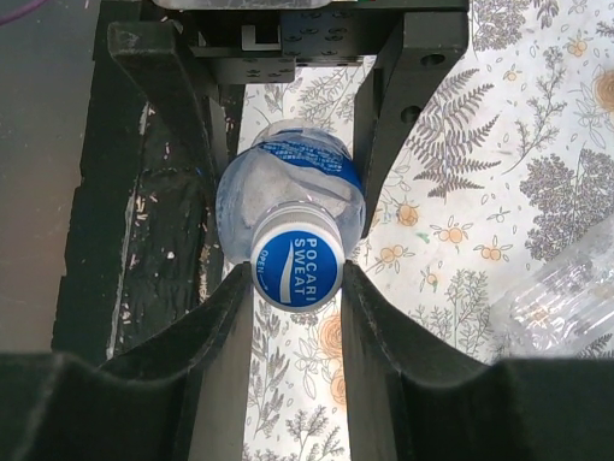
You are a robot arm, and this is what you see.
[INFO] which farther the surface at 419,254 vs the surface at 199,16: the surface at 419,254
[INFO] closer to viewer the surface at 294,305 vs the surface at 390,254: the surface at 294,305
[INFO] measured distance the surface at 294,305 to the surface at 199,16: 114 millimetres
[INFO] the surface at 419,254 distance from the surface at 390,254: 25 millimetres
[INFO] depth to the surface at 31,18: 451 millimetres
